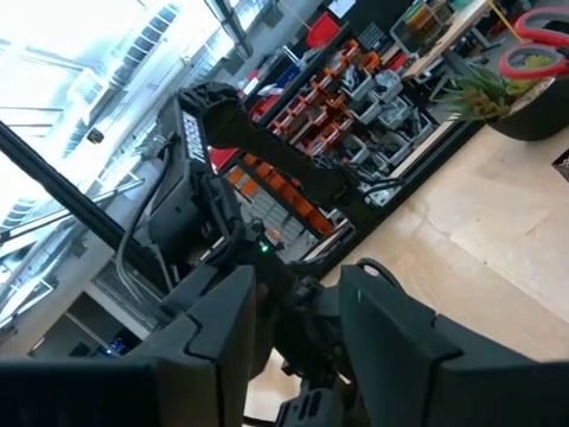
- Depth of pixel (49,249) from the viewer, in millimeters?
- approx. 4131 mm
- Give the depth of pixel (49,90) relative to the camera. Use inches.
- approx. 141.3 in
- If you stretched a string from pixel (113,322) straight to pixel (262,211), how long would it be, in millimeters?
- approx. 2458 mm
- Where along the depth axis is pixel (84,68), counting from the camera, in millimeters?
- approx. 3785 mm
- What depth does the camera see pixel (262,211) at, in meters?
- approx. 3.034 m
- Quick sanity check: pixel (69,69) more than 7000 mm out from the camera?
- no
